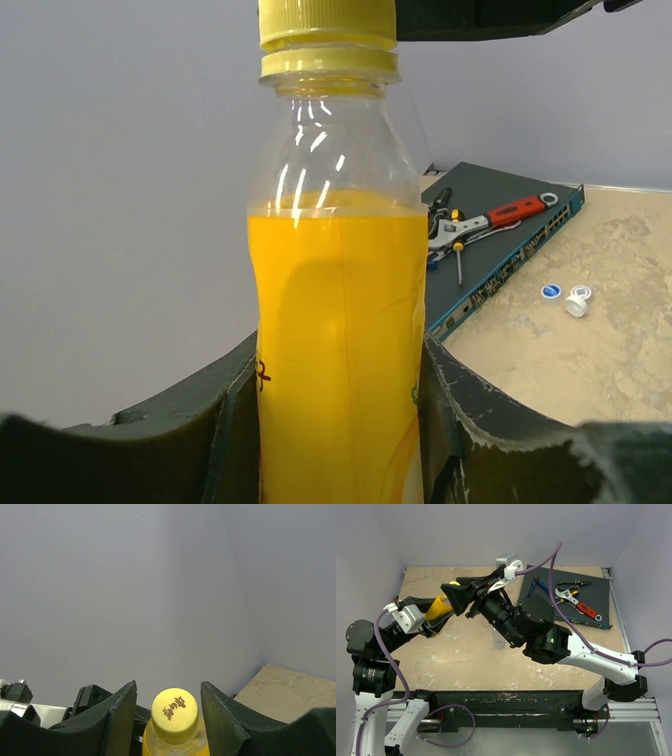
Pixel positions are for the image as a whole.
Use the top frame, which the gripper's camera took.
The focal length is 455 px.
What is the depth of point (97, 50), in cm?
58.3
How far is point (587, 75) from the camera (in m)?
0.789
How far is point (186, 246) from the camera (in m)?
0.721
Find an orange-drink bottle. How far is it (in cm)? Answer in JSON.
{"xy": [337, 315], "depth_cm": 9.2}
